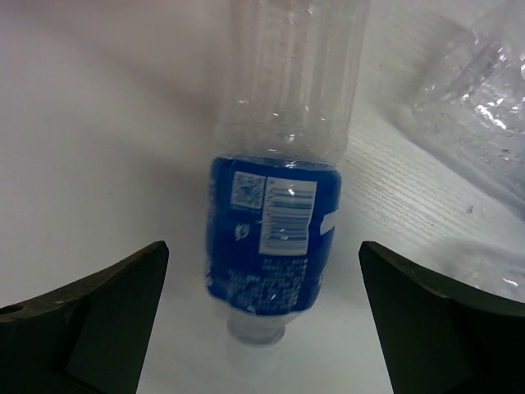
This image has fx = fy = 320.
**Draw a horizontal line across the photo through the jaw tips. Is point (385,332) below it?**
yep

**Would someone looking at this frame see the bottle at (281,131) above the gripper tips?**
yep

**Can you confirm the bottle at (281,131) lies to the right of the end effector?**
yep

